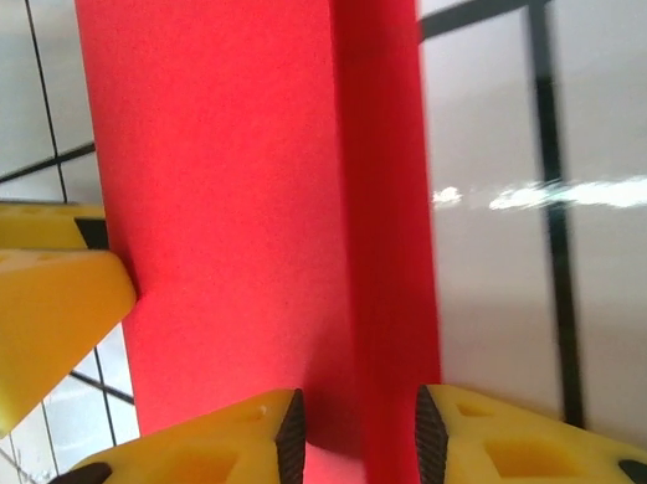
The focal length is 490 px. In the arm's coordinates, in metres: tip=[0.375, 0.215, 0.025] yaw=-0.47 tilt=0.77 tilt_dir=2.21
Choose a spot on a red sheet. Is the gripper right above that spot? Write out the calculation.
Red sheet: at (252, 65)
Going straight down, the gripper lands at: (361, 411)
Gap right in the picture ≈ -0.022 m
Gap up in the picture ≈ 0.066 m
Picture right, in the arm's axes = (cos(yaw), sin(yaw)) = (cos(-0.47), sin(-0.47)) = (0.892, -0.453)
Picture up, in the arm's axes = (-sin(yaw), cos(yaw)) = (0.453, 0.892)
Move = gap right · picture right + gap up · picture up = -0.022 · (0.892, -0.453) + 0.066 · (0.453, 0.892) = (0.010, 0.069) m
Target = tip + move = (0.375, 0.215) + (0.010, 0.069) = (0.385, 0.284) m
Length of the move = √(0.010² + 0.069²) = 0.070 m
Lined up (within 0.02 m)? 0.070 ≥ 0.02, so no
